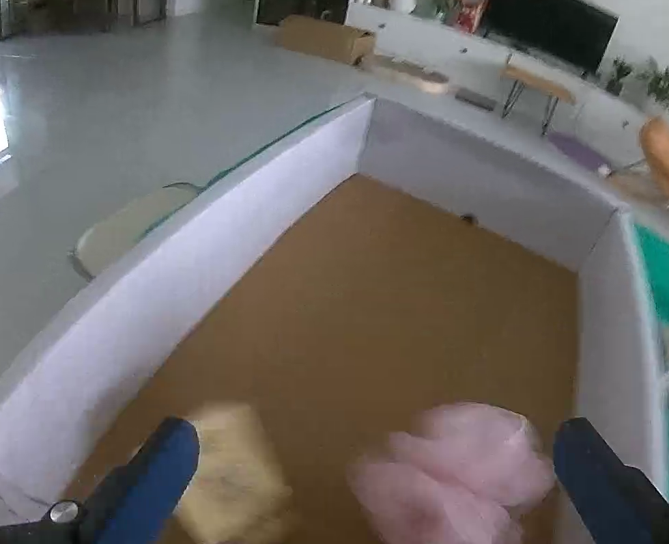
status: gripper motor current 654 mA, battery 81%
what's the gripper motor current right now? The gripper motor current is 654 mA.
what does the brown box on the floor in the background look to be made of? It looks like it's made of cardboard.
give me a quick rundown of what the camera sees The view looks down into a large shallow bin with pale walls and a brown base, holding a fluffy pink item and a blurry yellowish item near the gripper's dark blue fingers. Beyond it is a room with a shiny grey floor, a cardboard box, and a TV on a long white cabinet.
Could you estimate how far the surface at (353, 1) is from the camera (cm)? around 259.6 cm
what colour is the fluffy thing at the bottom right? light pink
